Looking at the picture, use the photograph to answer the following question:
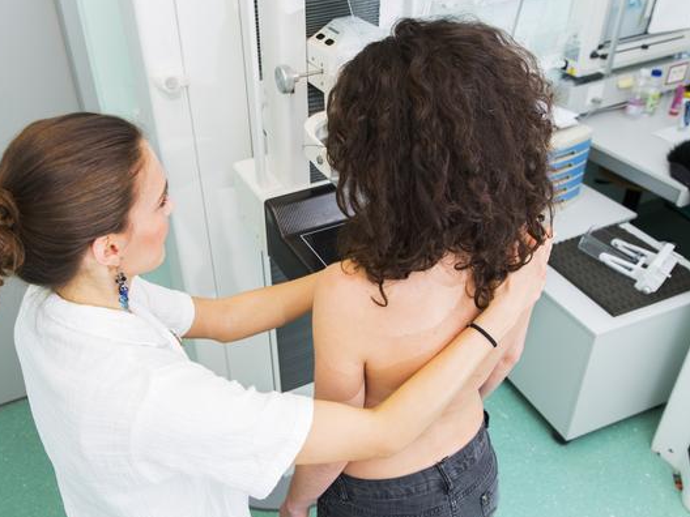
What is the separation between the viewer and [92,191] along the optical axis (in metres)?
0.80

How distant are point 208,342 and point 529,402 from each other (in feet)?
3.76

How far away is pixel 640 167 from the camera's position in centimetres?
218

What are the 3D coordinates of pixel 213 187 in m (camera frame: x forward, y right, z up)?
(1.60, -0.32, 0.17)

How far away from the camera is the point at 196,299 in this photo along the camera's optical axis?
3.95 ft

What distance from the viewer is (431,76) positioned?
2.40 feet

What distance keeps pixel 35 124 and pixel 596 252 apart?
5.58 ft

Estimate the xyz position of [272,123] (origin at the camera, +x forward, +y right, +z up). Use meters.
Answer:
(1.49, -0.17, 0.31)

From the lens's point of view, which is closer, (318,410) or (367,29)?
(318,410)

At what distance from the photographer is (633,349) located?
193 centimetres

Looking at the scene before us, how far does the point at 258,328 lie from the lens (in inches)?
47.8

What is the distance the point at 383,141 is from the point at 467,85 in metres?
0.11

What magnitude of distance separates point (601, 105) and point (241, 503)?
2.04 meters

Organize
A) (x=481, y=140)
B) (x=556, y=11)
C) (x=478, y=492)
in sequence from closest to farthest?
(x=481, y=140) < (x=478, y=492) < (x=556, y=11)

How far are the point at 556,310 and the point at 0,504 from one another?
176cm

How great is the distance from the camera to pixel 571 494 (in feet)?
6.53

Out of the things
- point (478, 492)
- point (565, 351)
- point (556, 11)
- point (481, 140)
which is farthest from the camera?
point (556, 11)

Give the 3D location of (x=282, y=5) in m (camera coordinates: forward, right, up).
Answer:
(1.28, -0.12, 0.50)

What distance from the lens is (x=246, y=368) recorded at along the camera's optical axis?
1943mm

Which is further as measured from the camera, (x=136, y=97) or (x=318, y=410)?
(x=136, y=97)

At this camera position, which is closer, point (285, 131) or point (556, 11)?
point (285, 131)

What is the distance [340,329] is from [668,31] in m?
2.22

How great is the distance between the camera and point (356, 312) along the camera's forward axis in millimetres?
879
